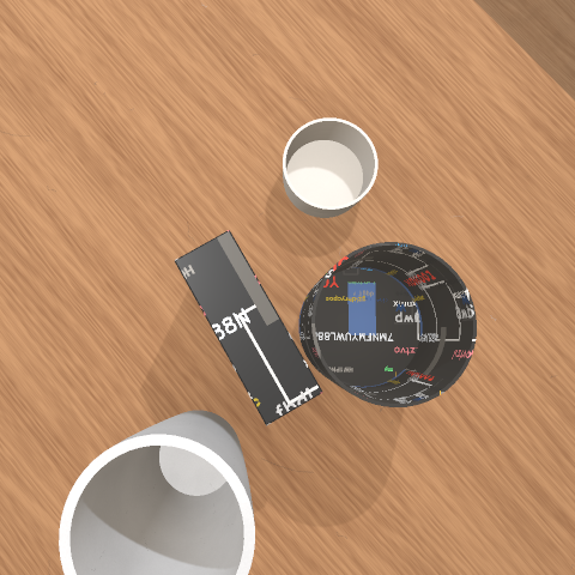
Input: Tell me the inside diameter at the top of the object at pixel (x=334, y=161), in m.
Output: 0.055
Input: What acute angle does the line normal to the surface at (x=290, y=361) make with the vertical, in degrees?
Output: 0
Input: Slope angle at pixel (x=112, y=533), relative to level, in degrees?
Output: 86
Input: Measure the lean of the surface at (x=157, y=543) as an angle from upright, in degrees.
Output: 5
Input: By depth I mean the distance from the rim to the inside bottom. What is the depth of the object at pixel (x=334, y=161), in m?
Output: 0.024
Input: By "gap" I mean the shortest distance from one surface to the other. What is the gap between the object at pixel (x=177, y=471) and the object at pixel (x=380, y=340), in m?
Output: 0.057
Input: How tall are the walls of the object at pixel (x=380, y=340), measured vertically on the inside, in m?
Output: 0.069
